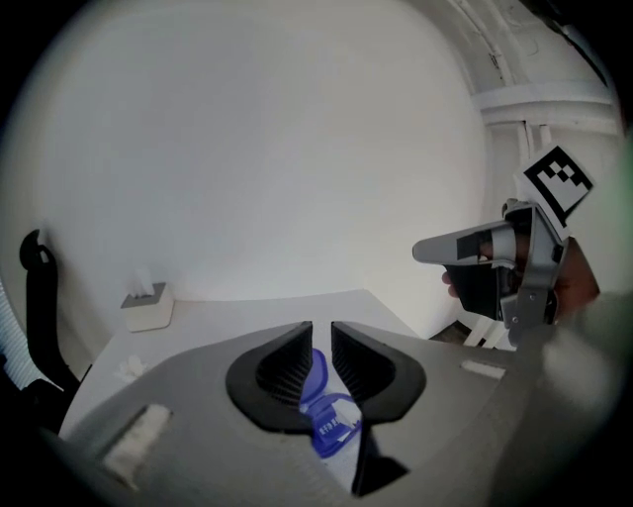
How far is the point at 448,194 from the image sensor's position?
1.879 feet

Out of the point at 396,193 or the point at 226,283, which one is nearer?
the point at 226,283

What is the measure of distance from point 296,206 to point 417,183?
48.5 cm

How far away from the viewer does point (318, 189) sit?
39.5 centimetres

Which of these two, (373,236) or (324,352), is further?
(373,236)

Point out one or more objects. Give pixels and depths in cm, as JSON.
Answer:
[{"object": "blue lid", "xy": [315, 374], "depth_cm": 19.0}]

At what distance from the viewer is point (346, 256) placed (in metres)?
0.49

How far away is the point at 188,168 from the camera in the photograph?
27.4 cm

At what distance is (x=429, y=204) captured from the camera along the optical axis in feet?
1.78

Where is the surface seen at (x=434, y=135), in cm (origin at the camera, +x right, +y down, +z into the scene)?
(51.8, -50.6, 45.5)

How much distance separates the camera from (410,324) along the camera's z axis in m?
0.74

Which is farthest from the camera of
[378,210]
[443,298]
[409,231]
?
[443,298]

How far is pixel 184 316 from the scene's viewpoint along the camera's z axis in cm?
30.6

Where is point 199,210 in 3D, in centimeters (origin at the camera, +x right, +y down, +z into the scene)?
(-29.9, -10.0, 31.5)

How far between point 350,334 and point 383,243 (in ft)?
1.63

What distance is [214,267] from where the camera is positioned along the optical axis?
1.215 ft

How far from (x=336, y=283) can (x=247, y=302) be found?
0.30 metres

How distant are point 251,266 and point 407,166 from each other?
63.3 centimetres
